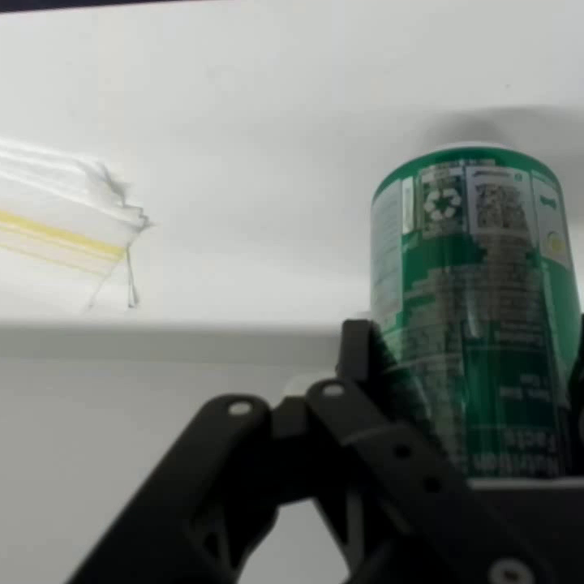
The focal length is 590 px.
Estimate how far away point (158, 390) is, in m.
0.469
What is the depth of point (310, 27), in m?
0.164
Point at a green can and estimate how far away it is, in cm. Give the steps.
Position in the image: (474, 289)
Endpoints: (376, 323), (578, 303)
Span in the image = sqrt((578 - 376)**2 + (323 - 303)**2) = 203 px
Real span ~ 5.1 cm
Distance = focal length * real span / span in the image = 590 * 5.1 / 203 = 14.8 cm
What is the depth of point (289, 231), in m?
0.271
